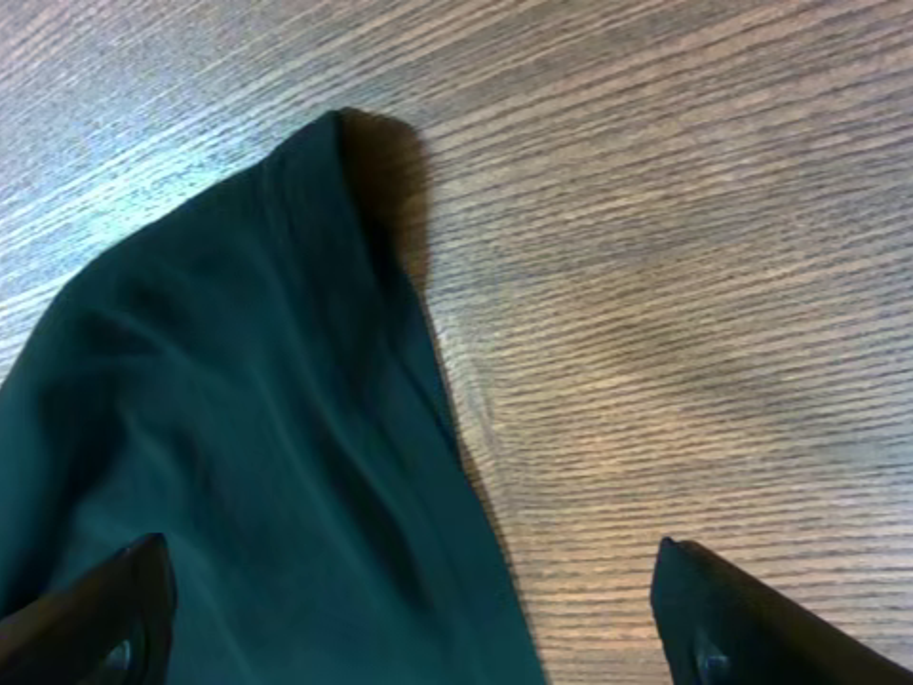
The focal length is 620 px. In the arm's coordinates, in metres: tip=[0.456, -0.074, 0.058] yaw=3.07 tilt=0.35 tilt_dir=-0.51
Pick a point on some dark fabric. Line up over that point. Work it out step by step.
Dark fabric: pixel (219, 415)
Going straight down, the gripper lands at: (514, 407)
Error right in the image ≈ -0.092 m
Error up in the image ≈ -0.017 m
Image right, in the arm's axes = (cos(yaw), sin(yaw)) = (cos(3.07), sin(3.07)) = (-0.997, 0.072)
Image up, in the arm's axes = (-sin(yaw), cos(yaw)) = (-0.072, -0.997)
Move = error right × image right + error up × image up = -0.092 × (-0.997, 0.072) + (-0.017) × (-0.072, -0.997) = (0.093, 0.010) m
New position = tip + move = (0.456, -0.074) + (0.093, 0.010) = (0.549, -0.064) m
Distance to move = √(0.093² + 0.010²) = 0.094 m
Lined up already (within 0.02 m)? 0.094 ≥ 0.02, so no
